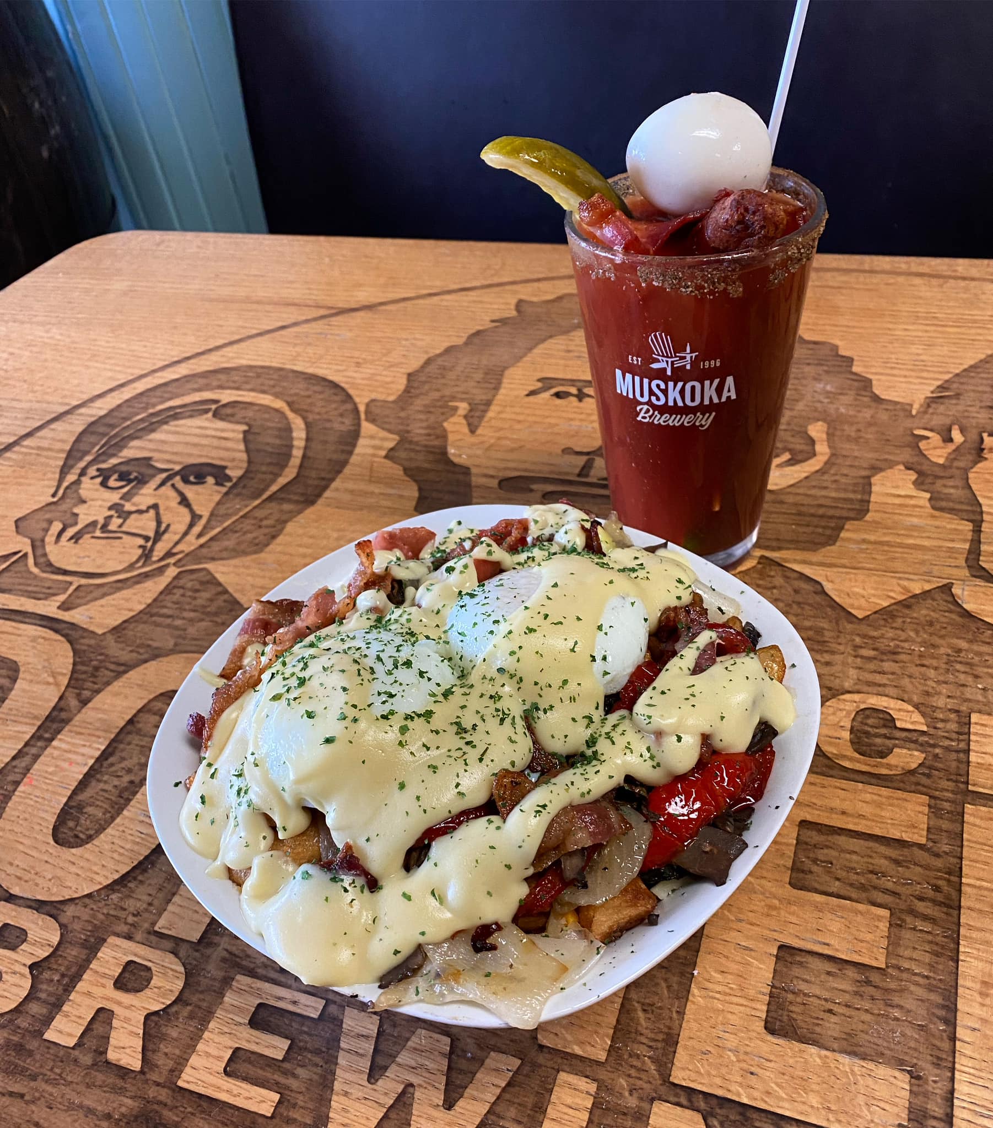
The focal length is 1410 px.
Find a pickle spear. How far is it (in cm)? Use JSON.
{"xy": [552, 171], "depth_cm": 50.3}
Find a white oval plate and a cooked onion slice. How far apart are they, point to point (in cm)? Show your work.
White oval plate: pixel (613, 956), depth ≈ 41.6 cm
Cooked onion slice: pixel (498, 974), depth ≈ 41.3 cm
Offset across the image ≈ 3.4 cm
Depth offset = 41.6 - 41.3 = 0.3 cm
Straight-line distance = √(offset across the image² + depth offset²) = √(3.4² + 0.3²) = 3.4 cm
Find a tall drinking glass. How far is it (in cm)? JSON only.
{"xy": [694, 374], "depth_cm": 51.5}
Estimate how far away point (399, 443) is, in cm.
68.6
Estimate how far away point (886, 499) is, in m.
0.604
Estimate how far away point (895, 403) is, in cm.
65.5
